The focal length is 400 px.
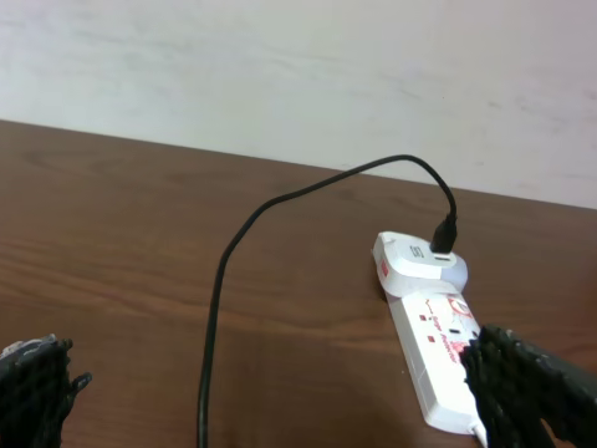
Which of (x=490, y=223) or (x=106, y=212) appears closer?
(x=106, y=212)

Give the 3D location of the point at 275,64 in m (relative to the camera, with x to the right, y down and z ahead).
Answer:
(-0.032, -0.214, 0.538)

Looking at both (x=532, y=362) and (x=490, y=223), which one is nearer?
(x=532, y=362)

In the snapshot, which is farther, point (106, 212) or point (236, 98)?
point (236, 98)

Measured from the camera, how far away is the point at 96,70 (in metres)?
0.529

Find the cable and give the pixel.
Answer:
[217, 299]

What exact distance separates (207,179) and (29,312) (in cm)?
27.4

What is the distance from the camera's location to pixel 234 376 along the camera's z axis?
0.906 ft

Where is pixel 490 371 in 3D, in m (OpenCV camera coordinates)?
(0.039, 0.030, 0.086)

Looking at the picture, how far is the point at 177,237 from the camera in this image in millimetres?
398

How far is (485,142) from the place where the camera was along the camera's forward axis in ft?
1.974

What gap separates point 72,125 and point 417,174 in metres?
0.517

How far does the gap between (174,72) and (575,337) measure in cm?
53.7

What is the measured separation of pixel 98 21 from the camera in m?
0.499

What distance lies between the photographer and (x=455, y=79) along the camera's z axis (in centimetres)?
55.6

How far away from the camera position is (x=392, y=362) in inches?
12.39

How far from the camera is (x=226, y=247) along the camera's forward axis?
0.398 meters

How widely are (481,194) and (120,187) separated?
50.4 centimetres

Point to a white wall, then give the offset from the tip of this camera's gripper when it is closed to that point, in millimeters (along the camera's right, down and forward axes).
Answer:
[263, 62], offset (-39, -250, 442)
